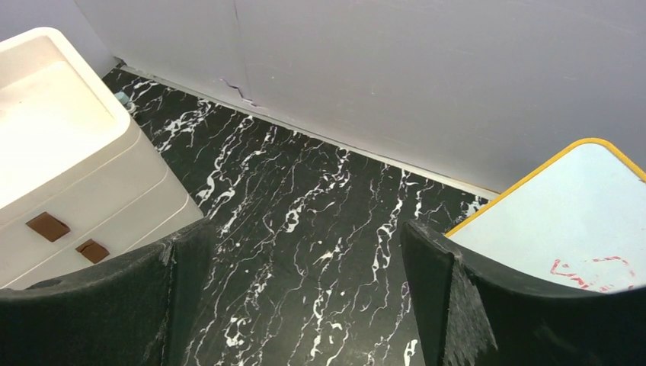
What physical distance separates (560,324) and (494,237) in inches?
16.69

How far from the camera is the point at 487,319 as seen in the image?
0.073 metres

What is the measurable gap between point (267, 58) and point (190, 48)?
7.25 inches

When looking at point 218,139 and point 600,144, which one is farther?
point 218,139

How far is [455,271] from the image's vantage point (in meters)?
0.090

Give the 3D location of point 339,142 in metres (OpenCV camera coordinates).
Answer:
(0.031, -0.086, 0.657)

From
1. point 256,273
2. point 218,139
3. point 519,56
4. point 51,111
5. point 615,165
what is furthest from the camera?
point 218,139

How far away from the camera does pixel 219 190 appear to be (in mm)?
602

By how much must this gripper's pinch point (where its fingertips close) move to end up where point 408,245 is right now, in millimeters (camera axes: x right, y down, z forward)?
(43, 7, -12)

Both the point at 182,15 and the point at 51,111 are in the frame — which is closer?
the point at 51,111

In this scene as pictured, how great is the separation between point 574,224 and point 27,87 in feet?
2.176

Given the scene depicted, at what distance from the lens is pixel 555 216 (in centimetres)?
37.9

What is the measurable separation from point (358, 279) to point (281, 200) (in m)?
0.192

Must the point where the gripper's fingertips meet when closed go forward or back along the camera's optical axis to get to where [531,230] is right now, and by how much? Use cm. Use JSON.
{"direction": "forward", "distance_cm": 24.8}

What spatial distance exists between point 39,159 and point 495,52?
54.0 cm

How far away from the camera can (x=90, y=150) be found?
341mm

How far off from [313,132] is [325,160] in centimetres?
7.3

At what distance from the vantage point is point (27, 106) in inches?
15.04

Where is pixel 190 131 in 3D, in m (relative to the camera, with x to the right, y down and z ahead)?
(-0.272, -0.112, 0.674)

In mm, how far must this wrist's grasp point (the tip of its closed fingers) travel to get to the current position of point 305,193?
450

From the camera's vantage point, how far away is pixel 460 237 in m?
0.463

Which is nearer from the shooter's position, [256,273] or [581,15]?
[581,15]

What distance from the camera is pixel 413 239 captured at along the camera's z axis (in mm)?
131

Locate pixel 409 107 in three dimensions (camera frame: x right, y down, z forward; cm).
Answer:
(14.1, -12.8, 54.1)

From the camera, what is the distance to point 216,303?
1.642ft

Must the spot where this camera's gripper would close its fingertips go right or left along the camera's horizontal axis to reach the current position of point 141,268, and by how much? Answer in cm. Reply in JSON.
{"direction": "left", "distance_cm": 4.1}

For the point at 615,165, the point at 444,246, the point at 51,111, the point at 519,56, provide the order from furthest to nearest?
1. the point at 519,56
2. the point at 51,111
3. the point at 615,165
4. the point at 444,246
